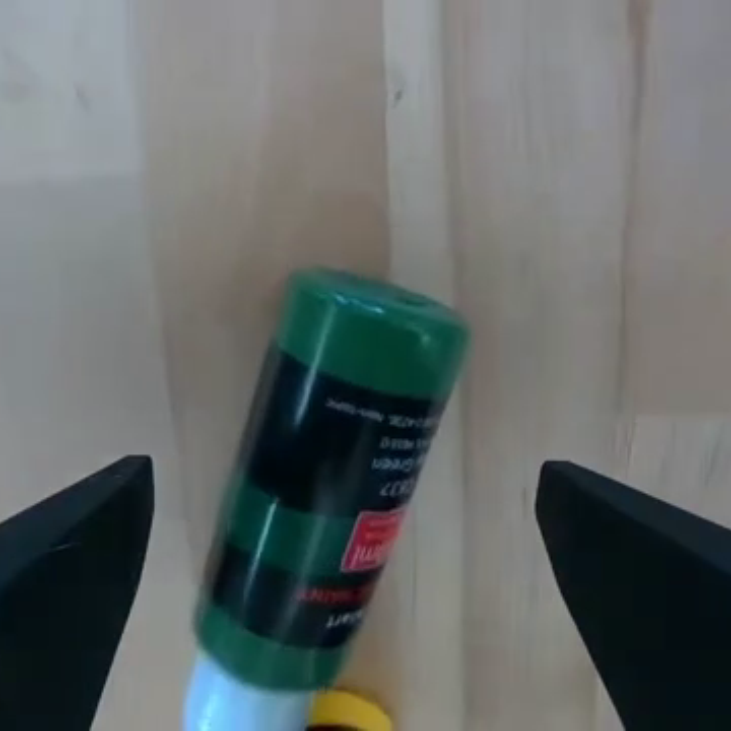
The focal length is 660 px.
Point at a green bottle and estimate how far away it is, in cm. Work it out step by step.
Position in the image: (334, 498)
Edges: (227, 488), (394, 540)
Size in the image = √((394 − 227)² + (540 − 488)²) = 175 px
True size ≈ 3.2 cm
Distance from the camera = focal length × true size / size in the image = 660 × 3.2 / 175 = 12.1 cm
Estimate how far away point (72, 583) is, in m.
0.076
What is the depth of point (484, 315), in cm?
13.2
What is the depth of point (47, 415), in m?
0.144
